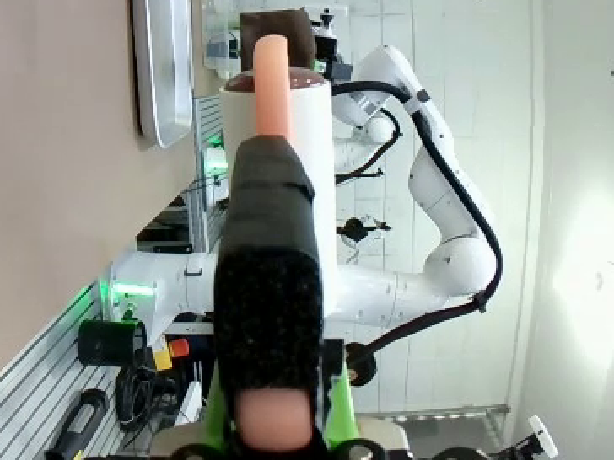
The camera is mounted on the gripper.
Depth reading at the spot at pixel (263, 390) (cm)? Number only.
9.5
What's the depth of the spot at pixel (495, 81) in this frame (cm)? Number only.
397.8
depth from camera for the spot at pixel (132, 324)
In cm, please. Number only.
98.7
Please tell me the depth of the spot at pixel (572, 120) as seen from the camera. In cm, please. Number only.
340.3
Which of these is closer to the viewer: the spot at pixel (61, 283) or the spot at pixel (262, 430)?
spot at pixel (262, 430)
